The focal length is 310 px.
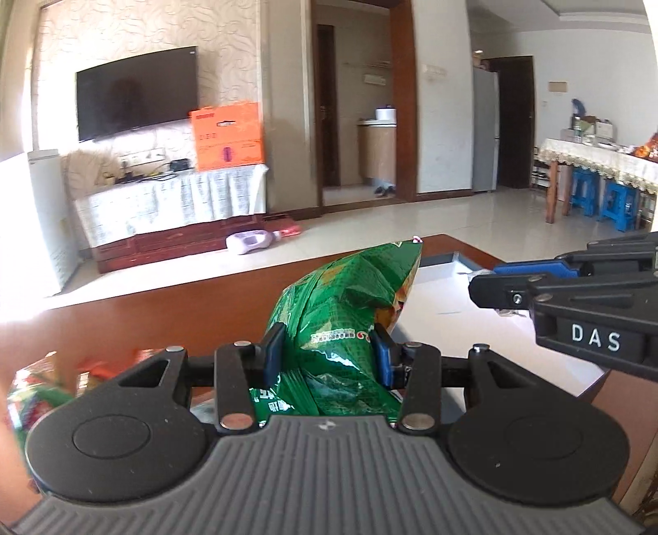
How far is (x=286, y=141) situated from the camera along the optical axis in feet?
7.190

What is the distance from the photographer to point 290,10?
5.867 ft

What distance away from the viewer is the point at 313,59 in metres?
2.014

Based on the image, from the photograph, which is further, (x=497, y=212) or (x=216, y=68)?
(x=497, y=212)

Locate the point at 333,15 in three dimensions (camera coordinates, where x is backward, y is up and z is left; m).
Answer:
(-3.023, 3.079, -0.058)

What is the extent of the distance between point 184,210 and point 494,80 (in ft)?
11.989

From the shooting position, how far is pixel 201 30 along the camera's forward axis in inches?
64.62

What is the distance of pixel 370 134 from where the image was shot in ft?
11.554

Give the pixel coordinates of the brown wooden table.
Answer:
(164, 312)

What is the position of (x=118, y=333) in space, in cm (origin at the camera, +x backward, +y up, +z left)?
(-34.3, -10.6, 29.2)

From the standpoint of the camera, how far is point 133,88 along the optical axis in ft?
5.092

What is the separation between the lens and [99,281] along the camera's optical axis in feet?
4.903

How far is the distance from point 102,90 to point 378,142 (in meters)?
2.899

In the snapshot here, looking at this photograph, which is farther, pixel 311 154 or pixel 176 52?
pixel 311 154

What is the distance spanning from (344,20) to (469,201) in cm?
278.3

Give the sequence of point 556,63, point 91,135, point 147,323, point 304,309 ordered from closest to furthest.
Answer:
point 304,309
point 147,323
point 91,135
point 556,63

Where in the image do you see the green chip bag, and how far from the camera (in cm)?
(341,324), 12.1 cm

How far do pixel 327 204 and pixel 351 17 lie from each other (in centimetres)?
265.4

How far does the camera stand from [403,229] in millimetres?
2151
